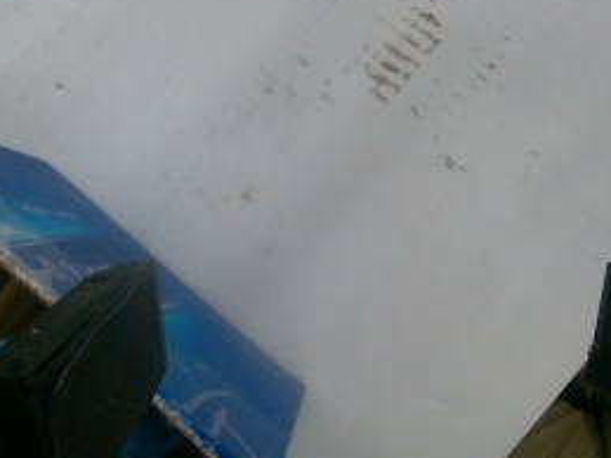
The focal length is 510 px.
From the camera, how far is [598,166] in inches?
13.97

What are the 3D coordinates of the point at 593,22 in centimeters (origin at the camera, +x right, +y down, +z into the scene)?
(20.5, -14.7, 36.0)

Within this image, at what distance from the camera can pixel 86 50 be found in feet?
1.233

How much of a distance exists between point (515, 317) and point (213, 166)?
0.778 ft

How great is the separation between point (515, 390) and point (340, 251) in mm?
156

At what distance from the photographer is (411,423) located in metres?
0.349

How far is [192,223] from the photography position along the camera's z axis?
36.4 centimetres

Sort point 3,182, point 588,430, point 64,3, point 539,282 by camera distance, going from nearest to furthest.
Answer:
point 3,182 < point 539,282 < point 64,3 < point 588,430

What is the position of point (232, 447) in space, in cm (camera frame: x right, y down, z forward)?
(-2.9, 8.7, 20.1)

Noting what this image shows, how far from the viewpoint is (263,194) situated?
0.363 metres

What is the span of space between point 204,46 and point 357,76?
0.111m

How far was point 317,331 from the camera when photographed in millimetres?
356

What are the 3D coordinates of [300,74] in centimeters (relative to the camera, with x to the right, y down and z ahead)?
(-0.3, -10.9, 36.7)

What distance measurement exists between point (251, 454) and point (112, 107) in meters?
0.269

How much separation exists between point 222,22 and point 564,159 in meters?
0.261

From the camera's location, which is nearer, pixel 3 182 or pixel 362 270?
pixel 3 182

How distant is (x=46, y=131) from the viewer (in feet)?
1.227

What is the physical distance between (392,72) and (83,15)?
0.225 metres

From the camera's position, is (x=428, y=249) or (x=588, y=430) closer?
(x=428, y=249)

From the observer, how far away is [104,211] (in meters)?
0.367

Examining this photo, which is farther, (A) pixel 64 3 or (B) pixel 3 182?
(A) pixel 64 3

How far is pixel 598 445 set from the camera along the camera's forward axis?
48.1 cm

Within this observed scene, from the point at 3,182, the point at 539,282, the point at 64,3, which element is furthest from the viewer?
the point at 64,3
